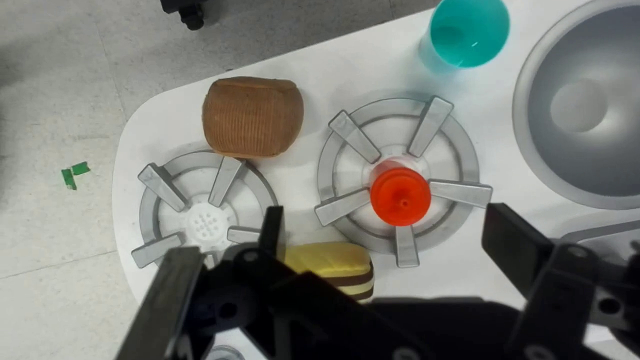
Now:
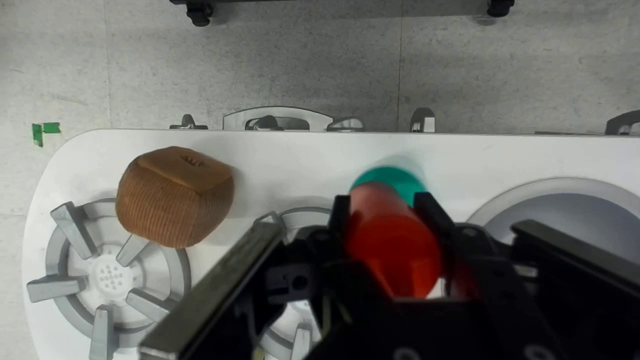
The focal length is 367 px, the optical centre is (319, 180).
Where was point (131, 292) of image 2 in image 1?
[230, 229]
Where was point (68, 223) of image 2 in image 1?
[156, 181]
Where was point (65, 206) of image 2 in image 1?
[149, 166]
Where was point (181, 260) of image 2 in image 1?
[267, 188]
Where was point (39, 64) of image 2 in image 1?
[54, 112]
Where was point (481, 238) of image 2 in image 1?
on the gripper
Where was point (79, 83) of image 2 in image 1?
[96, 118]
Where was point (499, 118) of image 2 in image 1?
hidden
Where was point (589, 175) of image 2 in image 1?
out of view
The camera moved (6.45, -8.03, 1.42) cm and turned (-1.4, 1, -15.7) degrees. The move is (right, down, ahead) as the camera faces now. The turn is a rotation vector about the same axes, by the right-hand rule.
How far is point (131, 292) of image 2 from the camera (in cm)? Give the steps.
Same point in image 1: (230, 229)
Lens distortion: small
Without the rotation = (230, 229) rotated by (1.4, -1, 15.7) degrees = (215, 193)
Disparity in y = 193 - 292 = -99 px
Pixels from centre = 193 - 180 = 13 px
Depth = (focal length * move down - pixels from centre * move ahead) / disparity = (367 * (-8.03) - 13 * 1.42) / (-99) = (-2947.01 - 18.46) / (-99) = -2965.47 / (-99) = 30.0 cm
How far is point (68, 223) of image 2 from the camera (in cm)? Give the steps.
Same point in image 1: (156, 181)
Lens distortion: small
Without the rotation = (156, 181) rotated by (1.4, -1, 15.7) degrees = (155, 127)
Disparity in y = 127 - 223 = -96 px
Pixels from centre = 127 - 180 = -53 px
Depth = (focal length * move down - pixels from centre * move ahead) / disparity = (367 * (-8.03) - (-53) * 1.42) / (-96) = (-2947.01 - (-75.26)) / (-96) = -2871.75 / (-96) = 29.9 cm
